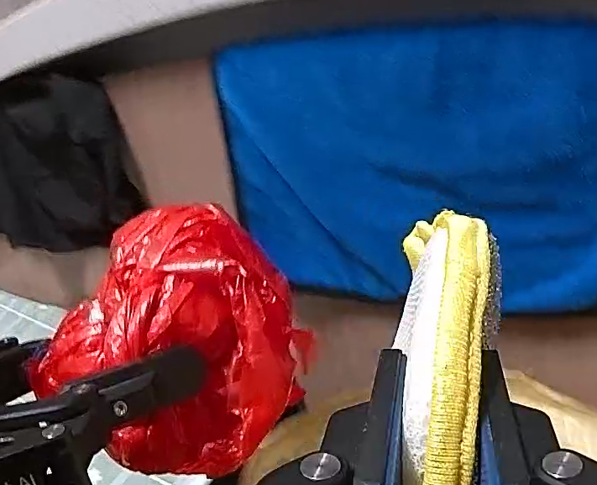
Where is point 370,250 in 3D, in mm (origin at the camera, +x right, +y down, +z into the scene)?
(45, 5, 318)

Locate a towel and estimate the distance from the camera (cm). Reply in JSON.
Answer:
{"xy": [523, 167], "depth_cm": 25.2}

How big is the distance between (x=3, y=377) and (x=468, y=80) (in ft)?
0.860

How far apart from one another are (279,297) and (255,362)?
0.095ft

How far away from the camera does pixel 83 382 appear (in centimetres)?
15.0

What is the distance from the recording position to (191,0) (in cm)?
29.9

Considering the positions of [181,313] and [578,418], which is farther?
[578,418]

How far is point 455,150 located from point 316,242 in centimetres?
11.4

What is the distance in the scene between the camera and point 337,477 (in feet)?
0.262

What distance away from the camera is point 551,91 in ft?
0.752

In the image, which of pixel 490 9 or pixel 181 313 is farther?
pixel 490 9

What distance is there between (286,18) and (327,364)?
10.08 inches

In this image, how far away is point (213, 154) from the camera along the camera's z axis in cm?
37.1

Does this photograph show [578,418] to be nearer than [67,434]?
No

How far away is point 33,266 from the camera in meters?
0.615

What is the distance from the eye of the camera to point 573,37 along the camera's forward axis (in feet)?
0.700

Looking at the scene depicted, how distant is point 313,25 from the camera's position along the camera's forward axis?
29.0cm

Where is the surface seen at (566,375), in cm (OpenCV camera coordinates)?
(17.3, 9.1, 30.0)
